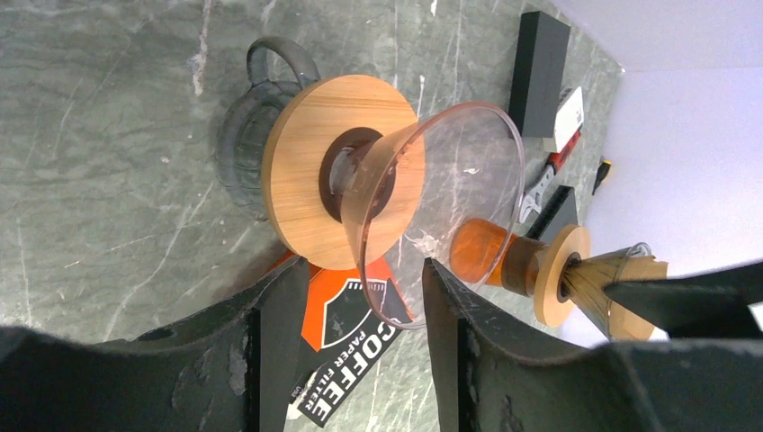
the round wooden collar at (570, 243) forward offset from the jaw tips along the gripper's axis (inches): 6.6
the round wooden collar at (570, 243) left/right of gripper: right
